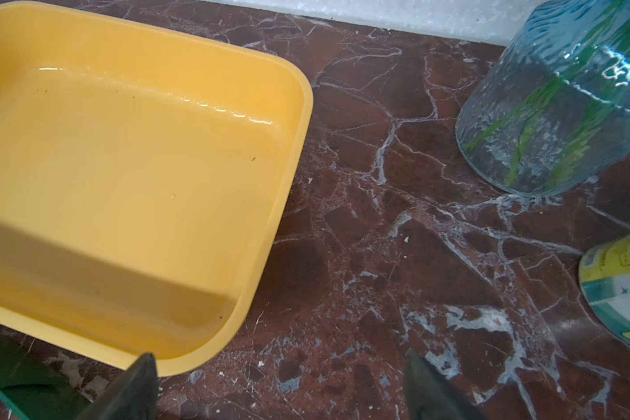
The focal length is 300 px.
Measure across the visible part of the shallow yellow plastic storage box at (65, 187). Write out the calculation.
Actual size ≈ 26.6 cm
Endpoints: (26, 333), (112, 17)
Size in pixels = √((112 − 26)² + (333 − 17)²) = 327 px
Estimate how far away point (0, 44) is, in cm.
31.4
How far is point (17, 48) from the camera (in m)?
0.327
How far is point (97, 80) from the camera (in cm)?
34.7
